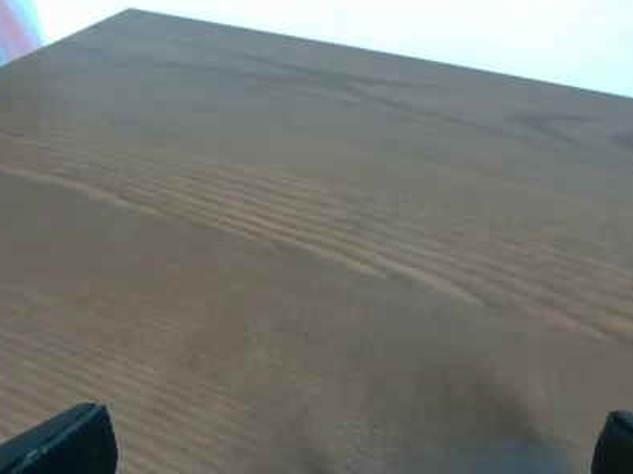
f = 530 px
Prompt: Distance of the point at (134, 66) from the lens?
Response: about 0.57 m

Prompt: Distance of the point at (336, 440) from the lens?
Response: about 0.24 m

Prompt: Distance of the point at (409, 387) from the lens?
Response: about 0.27 m

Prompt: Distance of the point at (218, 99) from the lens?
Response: about 0.51 m

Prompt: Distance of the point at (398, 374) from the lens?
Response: about 0.27 m

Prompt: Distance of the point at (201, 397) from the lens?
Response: about 0.26 m

